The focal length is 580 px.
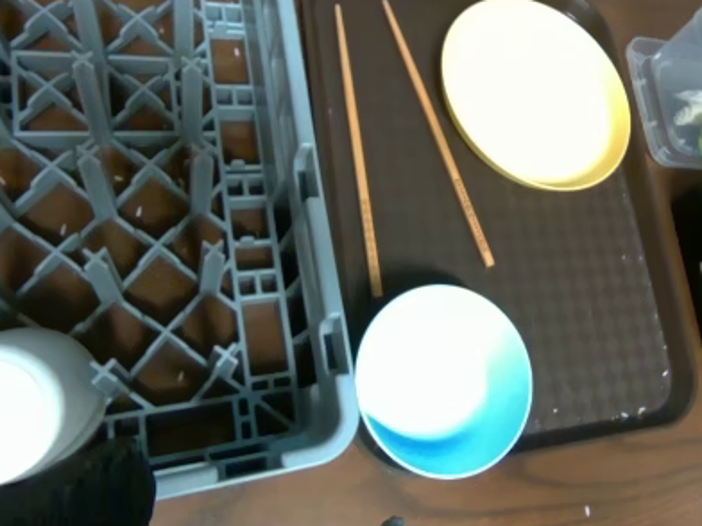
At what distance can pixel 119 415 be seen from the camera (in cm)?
33.6

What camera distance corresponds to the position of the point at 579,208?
0.479m

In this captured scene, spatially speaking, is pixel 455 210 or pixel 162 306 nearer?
pixel 162 306

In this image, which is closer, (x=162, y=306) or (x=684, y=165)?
(x=162, y=306)

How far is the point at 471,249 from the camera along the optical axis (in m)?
0.441

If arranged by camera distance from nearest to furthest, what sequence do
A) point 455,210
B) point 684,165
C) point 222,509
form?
point 222,509 → point 455,210 → point 684,165

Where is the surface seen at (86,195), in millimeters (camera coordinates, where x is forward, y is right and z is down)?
(370, -157, -40)

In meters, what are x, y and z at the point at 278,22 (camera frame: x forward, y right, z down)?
(0.346, -0.041, -0.140)

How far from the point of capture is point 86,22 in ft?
1.239

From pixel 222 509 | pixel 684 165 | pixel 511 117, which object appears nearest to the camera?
pixel 222 509

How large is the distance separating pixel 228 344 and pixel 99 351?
71mm

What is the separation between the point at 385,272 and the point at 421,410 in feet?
0.326

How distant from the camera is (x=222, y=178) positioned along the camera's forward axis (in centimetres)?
39.2

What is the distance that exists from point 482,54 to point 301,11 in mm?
154

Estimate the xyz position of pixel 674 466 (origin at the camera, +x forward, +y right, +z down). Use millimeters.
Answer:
(436, 259, 163)

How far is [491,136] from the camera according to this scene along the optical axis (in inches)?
18.53

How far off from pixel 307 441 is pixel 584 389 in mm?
244

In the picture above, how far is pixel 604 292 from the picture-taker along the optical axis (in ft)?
1.512

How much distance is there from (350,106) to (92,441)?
11.03 inches

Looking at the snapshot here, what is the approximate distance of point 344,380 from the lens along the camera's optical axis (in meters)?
0.290

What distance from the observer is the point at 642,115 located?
0.528 meters

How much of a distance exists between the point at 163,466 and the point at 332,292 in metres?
0.140

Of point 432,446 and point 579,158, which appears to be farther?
point 579,158
